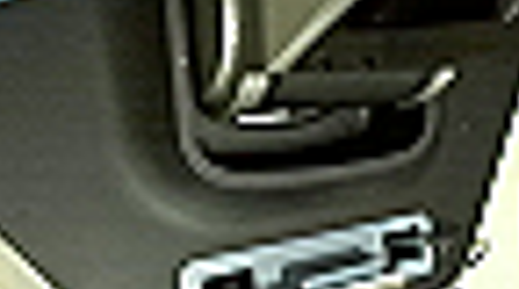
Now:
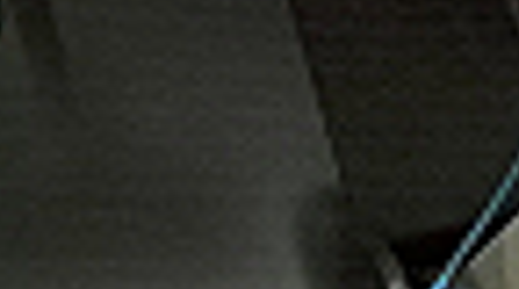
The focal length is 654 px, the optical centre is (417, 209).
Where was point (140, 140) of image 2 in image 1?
out of view
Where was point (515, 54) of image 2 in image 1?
out of view
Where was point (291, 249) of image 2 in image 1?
out of view
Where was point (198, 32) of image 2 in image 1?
out of view
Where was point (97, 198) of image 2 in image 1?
out of view
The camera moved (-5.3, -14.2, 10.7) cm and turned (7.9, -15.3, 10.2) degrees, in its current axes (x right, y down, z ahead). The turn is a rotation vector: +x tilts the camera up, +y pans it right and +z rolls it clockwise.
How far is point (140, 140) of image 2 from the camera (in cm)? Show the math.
Same point in image 1: out of view, so can't triangulate
Depth ≈ 33.6 cm
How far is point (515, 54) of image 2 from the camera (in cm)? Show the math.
Same point in image 1: out of view, so can't triangulate
Depth ≈ 48.4 cm
